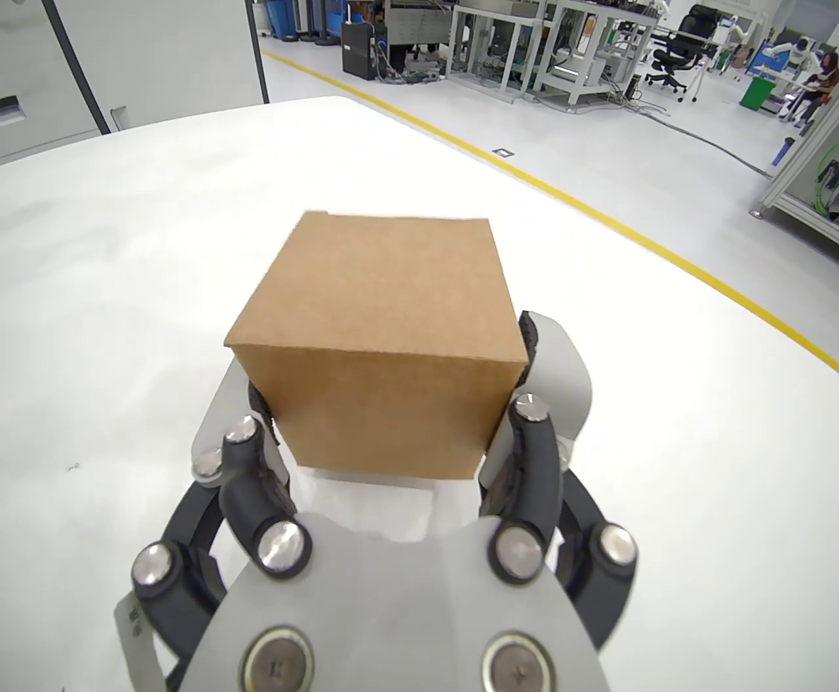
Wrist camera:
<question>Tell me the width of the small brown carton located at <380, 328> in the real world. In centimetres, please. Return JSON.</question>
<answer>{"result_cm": 7.8}</answer>
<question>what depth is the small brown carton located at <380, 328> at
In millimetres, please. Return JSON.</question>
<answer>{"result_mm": 85}</answer>
